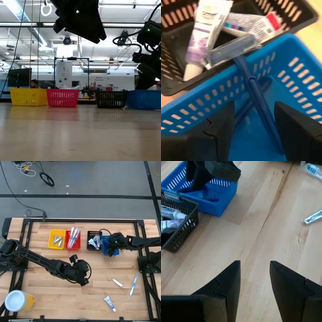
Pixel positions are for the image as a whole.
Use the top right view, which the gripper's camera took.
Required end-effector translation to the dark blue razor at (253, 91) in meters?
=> left 0.003 meters; up 0.008 meters; forward 0.009 meters
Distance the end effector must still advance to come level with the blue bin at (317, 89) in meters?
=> 0.025 meters
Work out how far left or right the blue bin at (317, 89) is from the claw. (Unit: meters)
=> right 0.056 meters
